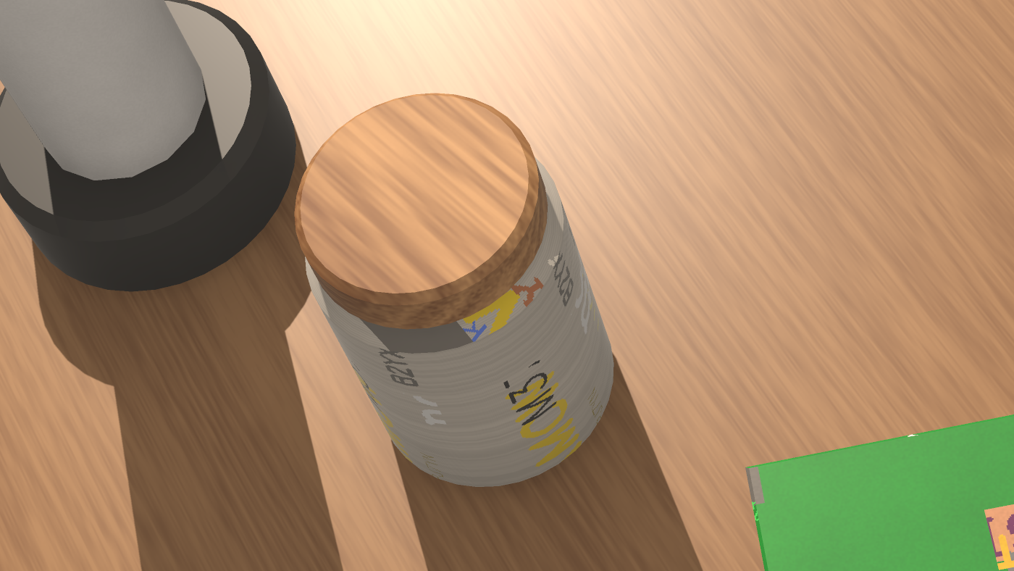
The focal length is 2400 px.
Kindly provide the distance between the surface at (x=509, y=98) and the jar at (x=455, y=288). I need it in metres.
roughly 0.155m
How far does the jar at (x=455, y=288) lie from the point of view of this shot, in metres?
Roughly 0.545m from the viewpoint.
closer to camera: the surface at (x=509, y=98) or the surface at (x=925, y=438)?
It looks like the surface at (x=925, y=438) is nearer.
How far away from the viewer does the surface at (x=1000, y=477) sit, in metres?
0.509m, roughly.
In this picture, how far from the camera is the surface at (x=700, y=219), in metres?
Somewhere near 0.655m.
nearer the camera? the surface at (x=993, y=537) or the surface at (x=548, y=398)
The surface at (x=993, y=537) is the nearer one.
